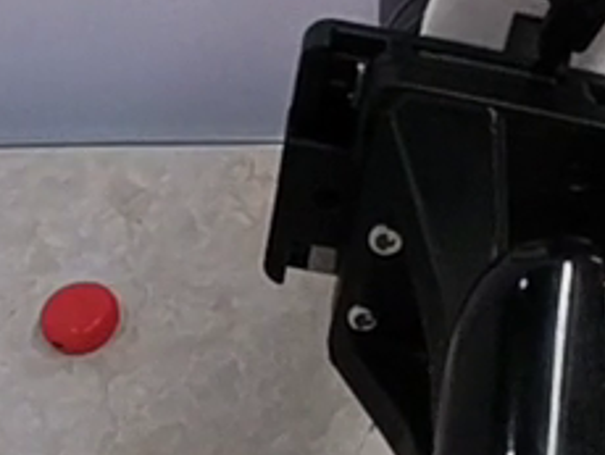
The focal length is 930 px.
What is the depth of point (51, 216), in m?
0.659
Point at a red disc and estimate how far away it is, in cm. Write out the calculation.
Position in the image: (80, 314)
Edges: (43, 318), (119, 318)
Size in pixels = 119 - 43 = 76 px
Real size ≈ 4.7 cm
Distance = focal length · real size / size in pixels = 930 · 4.7 / 76 = 57.5 cm
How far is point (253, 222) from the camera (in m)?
0.622
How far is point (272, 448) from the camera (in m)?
0.478
